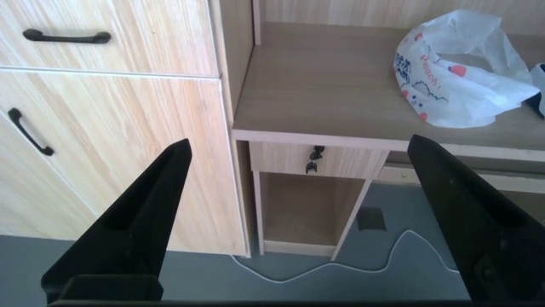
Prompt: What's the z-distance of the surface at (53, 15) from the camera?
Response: 37.6 cm, roughly.

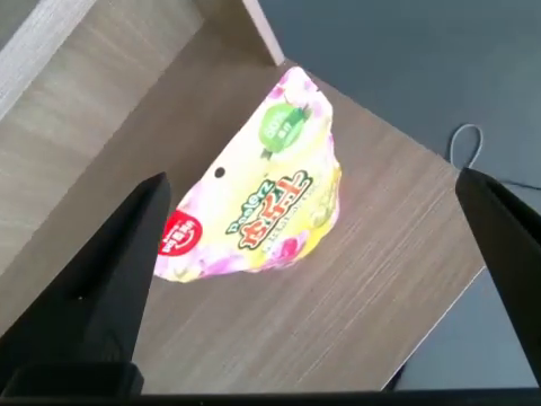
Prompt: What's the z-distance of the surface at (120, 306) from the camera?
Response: 8.3 cm, roughly.

